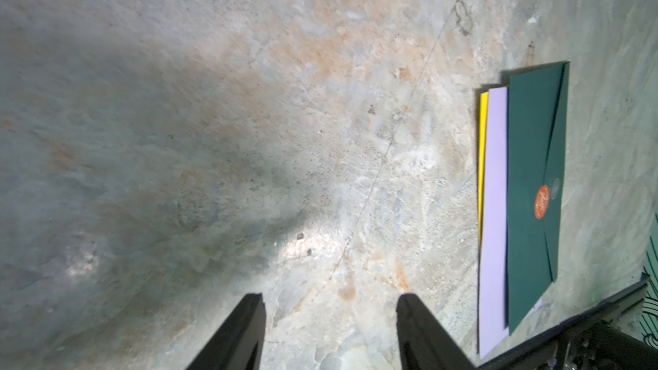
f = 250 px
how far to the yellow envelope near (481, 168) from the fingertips around 156mm
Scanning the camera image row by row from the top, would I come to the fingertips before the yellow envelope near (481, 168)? no
